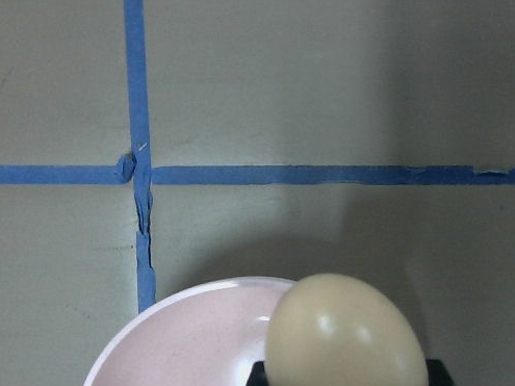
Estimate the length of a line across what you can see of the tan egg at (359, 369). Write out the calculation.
True span ≈ 4.6 cm
Edges: (266, 369), (426, 369)
Span in the image = 426 − 266 = 160 px
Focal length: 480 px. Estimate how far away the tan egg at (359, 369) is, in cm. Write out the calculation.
Distance from the camera = focal length × true span / span in the image = 480 × 4.6 / 160 = 13.8 cm
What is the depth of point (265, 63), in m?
0.250
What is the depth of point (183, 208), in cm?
25.9
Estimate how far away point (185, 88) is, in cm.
25.2
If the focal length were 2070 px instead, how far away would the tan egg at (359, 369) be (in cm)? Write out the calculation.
Distance from the camera = focal length × true span / span in the image = 2070 × 4.6 / 160 = 59.5 cm
